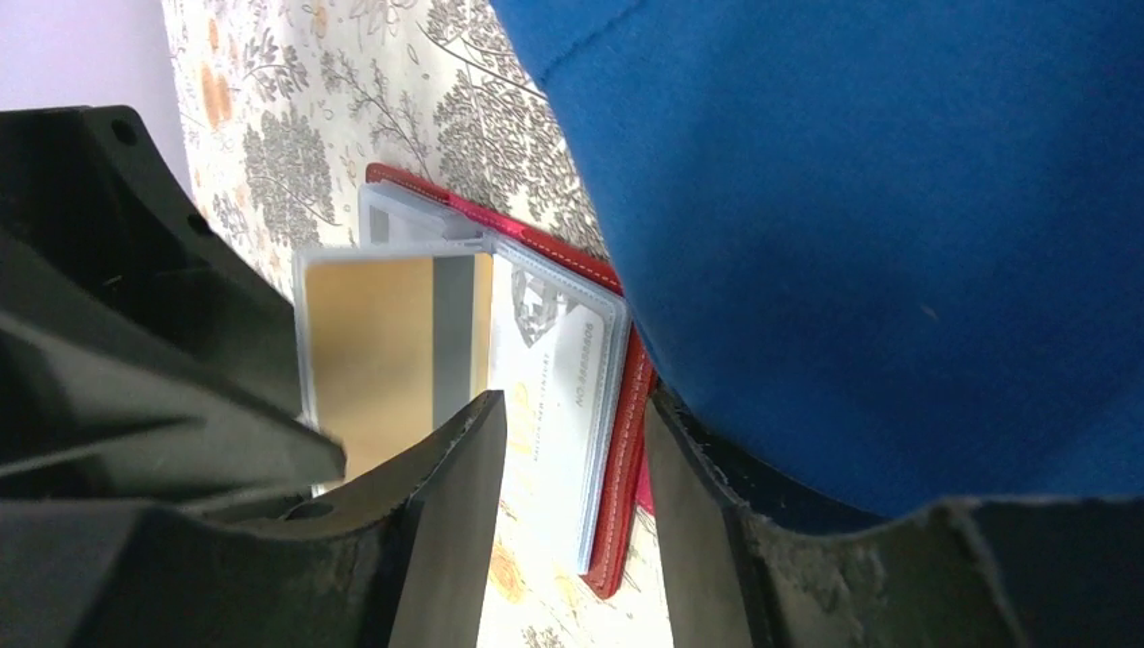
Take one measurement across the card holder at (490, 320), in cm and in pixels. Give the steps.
Physical span: about 9.4 cm
Opposite edges: (295, 262), (608, 441)
Apparent span = sqrt((608 - 295)^2 + (441 - 262)^2) = 361 px
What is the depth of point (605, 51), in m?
0.097
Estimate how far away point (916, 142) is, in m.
0.068
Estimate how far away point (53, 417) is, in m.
0.143
